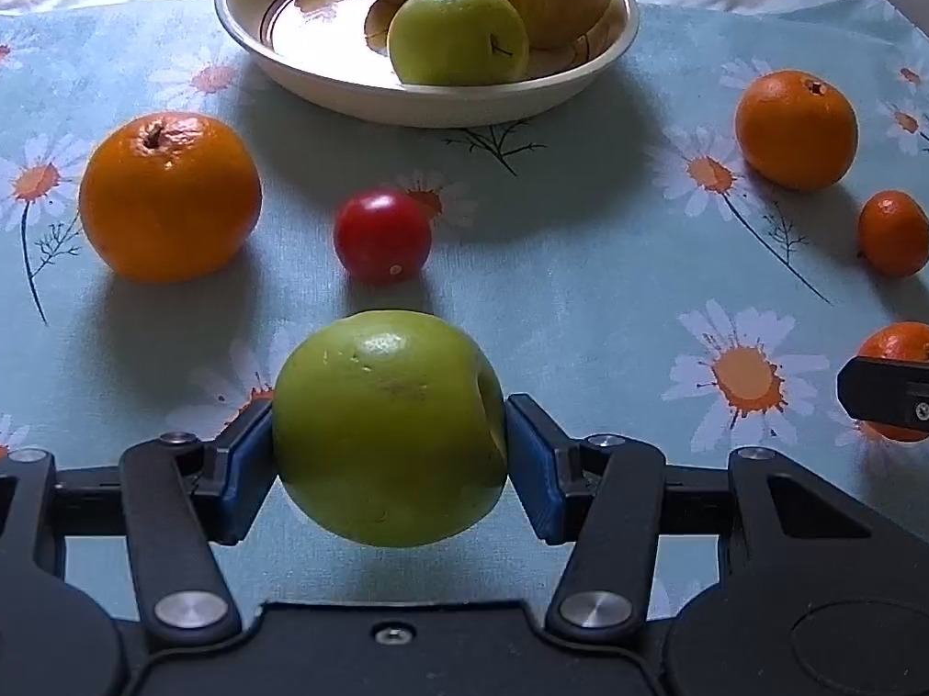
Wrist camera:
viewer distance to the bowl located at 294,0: 34.6 centimeters
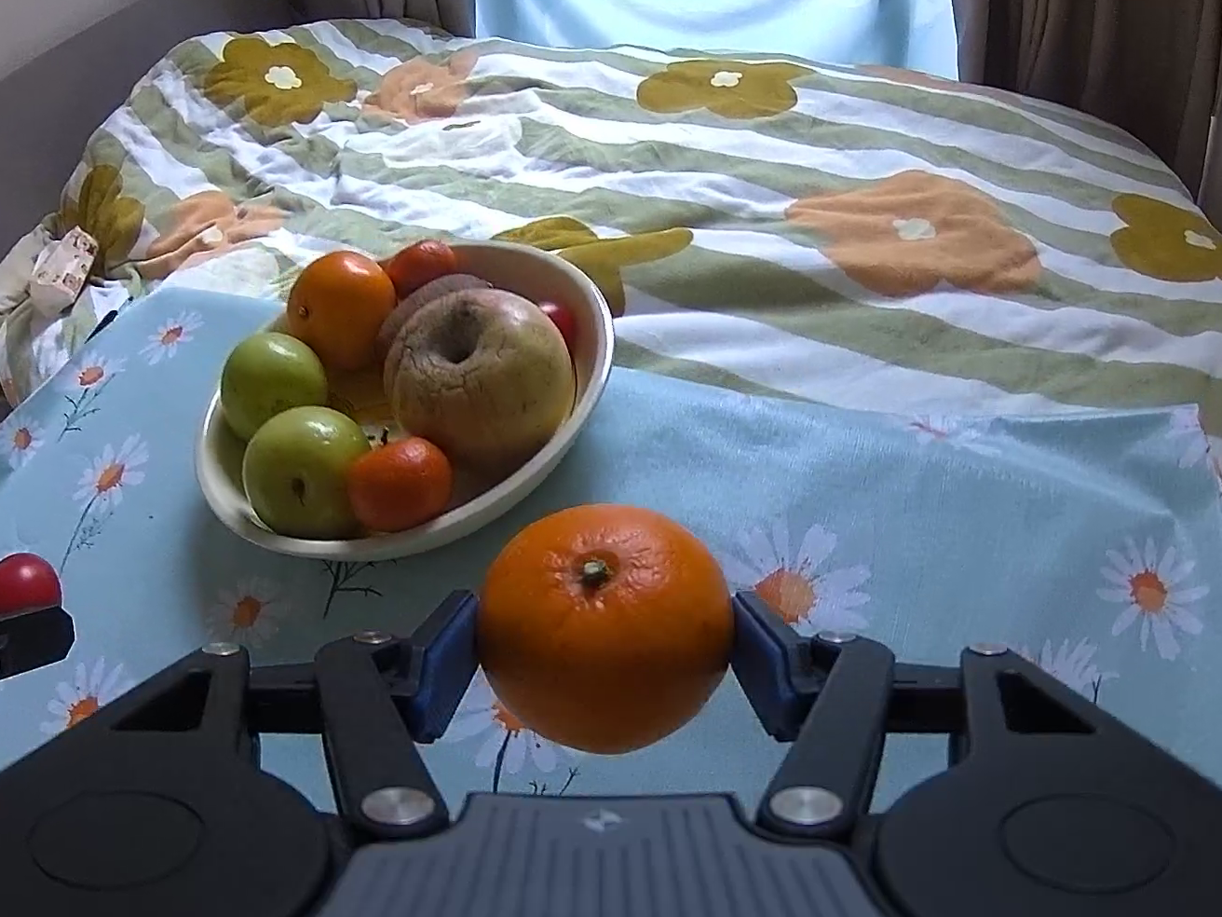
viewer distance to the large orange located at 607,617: 11.4 centimeters
